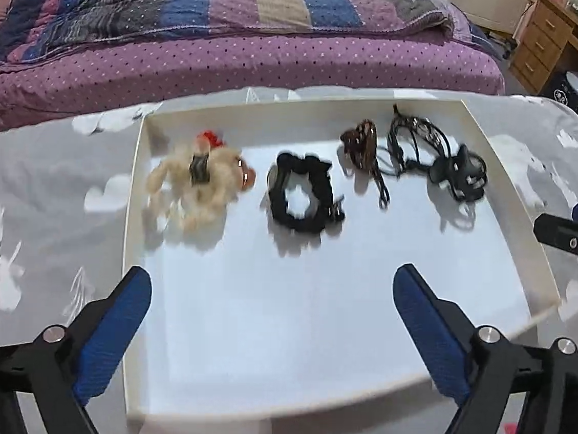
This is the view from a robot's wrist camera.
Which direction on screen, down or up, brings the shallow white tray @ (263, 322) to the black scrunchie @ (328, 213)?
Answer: up
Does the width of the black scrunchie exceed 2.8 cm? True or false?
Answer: true
